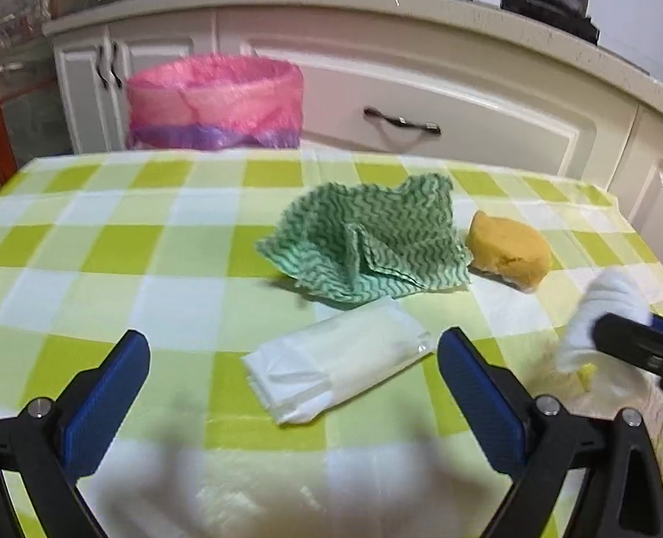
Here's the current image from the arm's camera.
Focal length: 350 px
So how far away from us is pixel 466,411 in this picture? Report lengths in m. about 0.096 metres
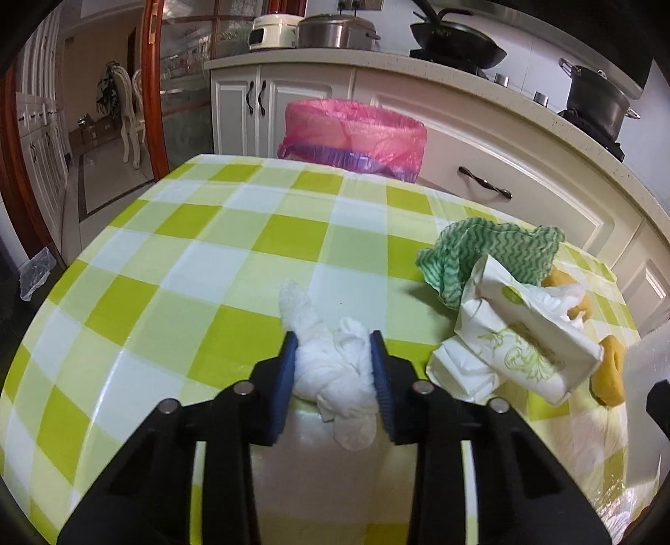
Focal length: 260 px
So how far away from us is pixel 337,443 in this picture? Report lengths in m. about 0.112 metres
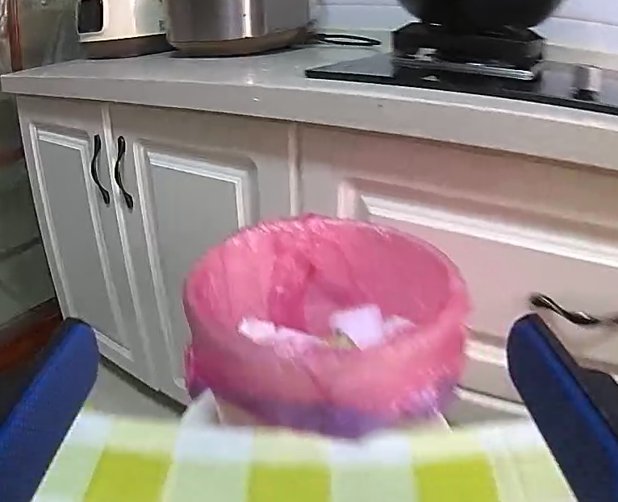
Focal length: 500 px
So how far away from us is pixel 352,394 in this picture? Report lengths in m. about 0.344 metres
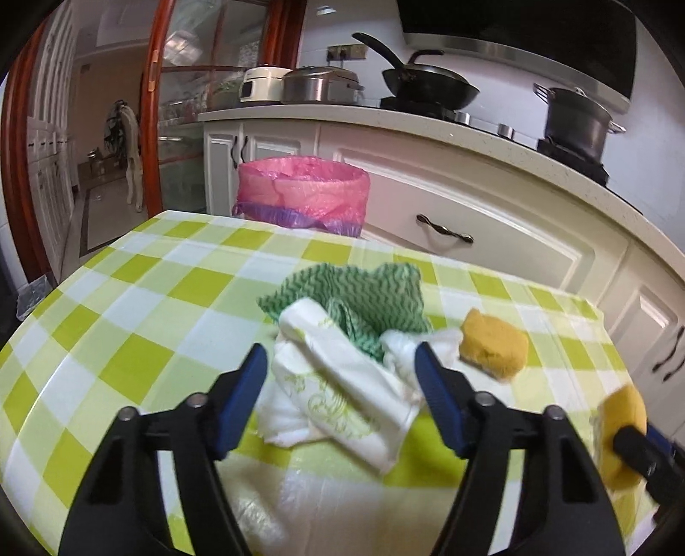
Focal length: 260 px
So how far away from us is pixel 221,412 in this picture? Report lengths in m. about 0.068 metres
